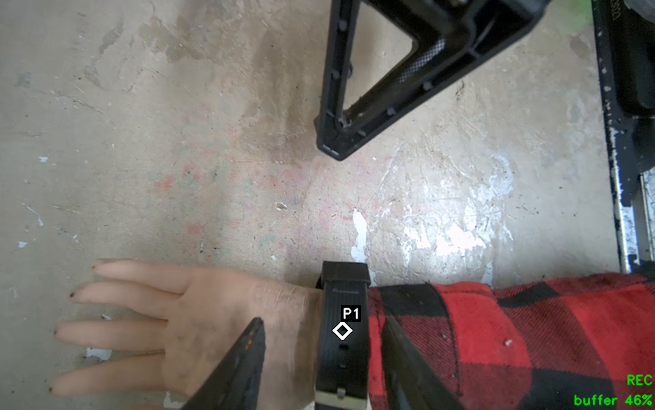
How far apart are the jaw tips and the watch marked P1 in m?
0.013 m
